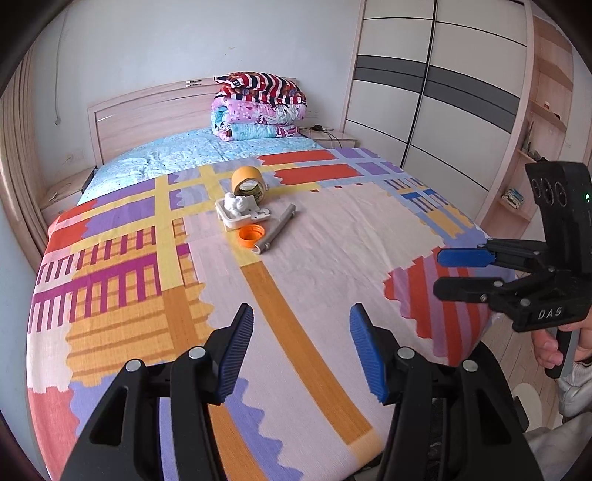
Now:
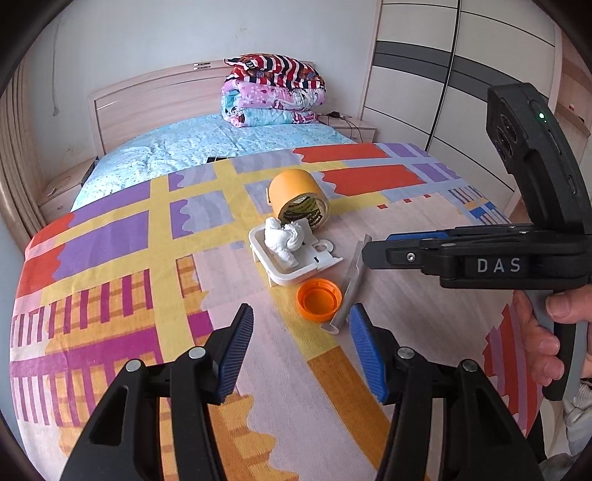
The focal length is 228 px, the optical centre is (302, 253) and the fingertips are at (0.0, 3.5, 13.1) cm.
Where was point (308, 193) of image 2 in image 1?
[251, 178]
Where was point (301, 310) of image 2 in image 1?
[241, 240]
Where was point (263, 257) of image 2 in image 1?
[222, 214]
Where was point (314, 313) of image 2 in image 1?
[246, 240]
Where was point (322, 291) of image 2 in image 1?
[255, 232]
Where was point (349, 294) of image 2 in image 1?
[270, 232]
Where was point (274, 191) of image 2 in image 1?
[233, 179]
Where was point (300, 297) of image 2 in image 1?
[240, 233]
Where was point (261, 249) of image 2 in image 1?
[221, 210]
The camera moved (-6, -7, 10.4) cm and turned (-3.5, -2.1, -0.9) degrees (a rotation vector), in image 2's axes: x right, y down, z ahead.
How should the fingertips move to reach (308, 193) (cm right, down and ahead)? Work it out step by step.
In image 1: (251, 178)
Lens distortion: too large to triangulate
Depth ≈ 17.6 cm
Right of the camera ≈ 0.5 cm
Down from the camera ≈ -4.8 cm
Offset = (right, down, depth) - fingertips = (0.5, -4.8, 17.6) - (0.0, 3.5, 13.1) = (0.5, -8.3, 4.5) cm
Between the fingers? no
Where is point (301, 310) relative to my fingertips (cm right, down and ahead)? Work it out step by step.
In image 1: (241, 240)
Lens distortion: small
Without the rotation = (241, 240) rotated by (3.5, 2.1, 0.9) degrees = (250, 225)
Shift in y = 225 - 310 = -85 px
Pixels from centre = 225 - 253 = -28 px
Depth = (focal length · move down - pixels from centre · move ahead) / shift = (228 · (-7) - (-28) · 10.4) / (-85) = (-1596 - (-291.2)) / (-85) = -1304.8 / (-85) = 15.4 cm
Right of the camera = (x - centre x) · depth / focal length = (301 - 302) · 15.4 / 228 = -0.1 cm
Down from the camera = (y - centre y) · depth / focal length = (310 - 253) · 15.4 / 228 = 3.9 cm
Offset = (right, down, depth) - fingertips = (-0.1, 3.9, 15.4) - (0.0, 3.5, 13.1) = (-0.1, 0.4, 2.3) cm
Between the fingers? no
